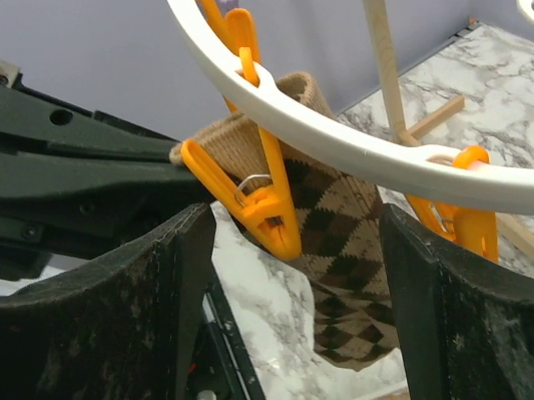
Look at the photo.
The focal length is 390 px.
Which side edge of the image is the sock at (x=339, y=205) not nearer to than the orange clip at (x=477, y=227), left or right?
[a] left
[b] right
b

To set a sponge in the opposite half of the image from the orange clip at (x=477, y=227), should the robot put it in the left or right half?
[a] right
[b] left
b

